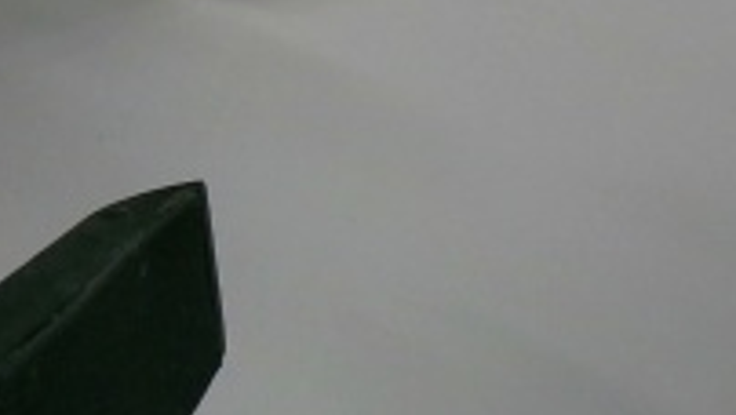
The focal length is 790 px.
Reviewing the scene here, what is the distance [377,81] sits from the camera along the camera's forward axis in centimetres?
29.9

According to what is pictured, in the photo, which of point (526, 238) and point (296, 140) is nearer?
point (526, 238)

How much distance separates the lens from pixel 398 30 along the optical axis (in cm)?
31.9

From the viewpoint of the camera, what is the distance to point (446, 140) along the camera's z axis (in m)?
0.271

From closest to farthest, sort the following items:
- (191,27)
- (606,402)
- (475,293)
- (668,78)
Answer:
(606,402), (475,293), (668,78), (191,27)

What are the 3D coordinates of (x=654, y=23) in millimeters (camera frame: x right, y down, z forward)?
(110, -71, 289)

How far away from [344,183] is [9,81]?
163 millimetres

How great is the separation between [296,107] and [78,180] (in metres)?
0.078

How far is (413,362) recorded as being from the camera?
217 millimetres

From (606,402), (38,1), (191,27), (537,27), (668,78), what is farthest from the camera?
(38,1)

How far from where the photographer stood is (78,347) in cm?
7.3

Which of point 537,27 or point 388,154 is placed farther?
point 537,27

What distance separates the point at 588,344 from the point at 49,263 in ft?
0.520

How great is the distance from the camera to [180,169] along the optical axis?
0.290m

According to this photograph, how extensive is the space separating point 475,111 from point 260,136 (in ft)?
0.253

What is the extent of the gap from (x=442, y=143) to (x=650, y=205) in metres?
0.074

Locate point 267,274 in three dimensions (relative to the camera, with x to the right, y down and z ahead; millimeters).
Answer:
(-29, 20, 249)

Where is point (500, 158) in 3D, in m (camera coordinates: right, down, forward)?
(0.045, -0.016, 0.260)

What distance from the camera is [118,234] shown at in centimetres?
8.4

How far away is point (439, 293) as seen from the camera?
0.754 feet

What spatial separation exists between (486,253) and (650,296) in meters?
0.050

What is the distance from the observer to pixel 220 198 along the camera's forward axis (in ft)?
0.904

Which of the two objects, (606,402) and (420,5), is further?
(420,5)
